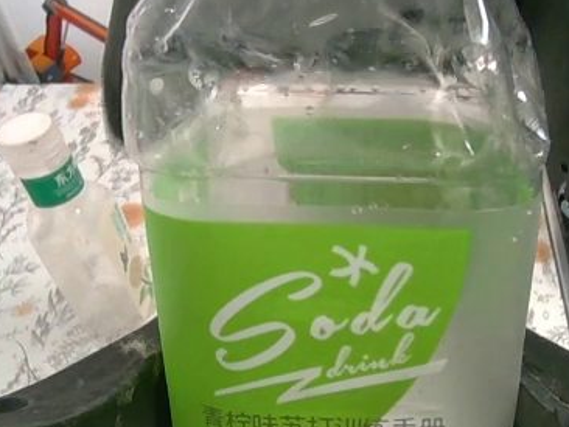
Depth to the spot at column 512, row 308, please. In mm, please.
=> 81mm.
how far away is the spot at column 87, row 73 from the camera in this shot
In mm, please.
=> 945mm.
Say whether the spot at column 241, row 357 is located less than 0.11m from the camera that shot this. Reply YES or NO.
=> YES.
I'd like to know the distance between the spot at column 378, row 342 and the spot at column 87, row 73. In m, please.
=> 0.948m.
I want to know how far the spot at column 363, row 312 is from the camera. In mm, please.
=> 76mm.
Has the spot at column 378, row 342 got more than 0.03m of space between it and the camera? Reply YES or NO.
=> YES.
